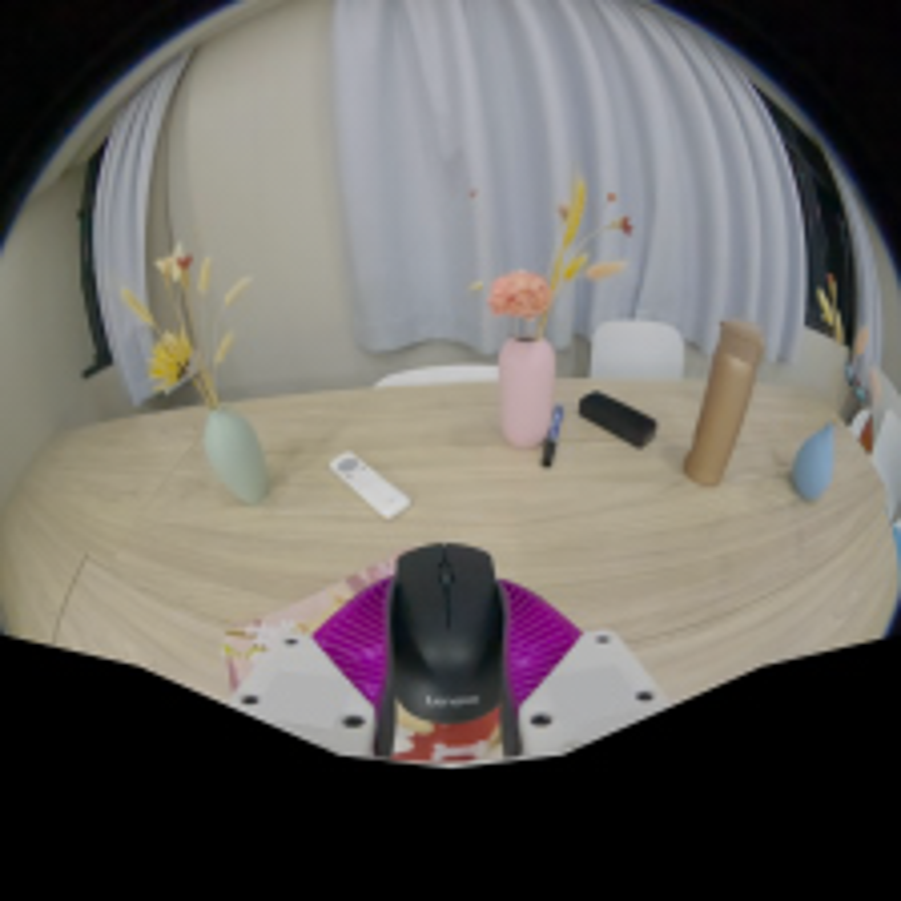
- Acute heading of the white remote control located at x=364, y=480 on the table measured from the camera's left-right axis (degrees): 46
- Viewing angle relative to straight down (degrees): 54
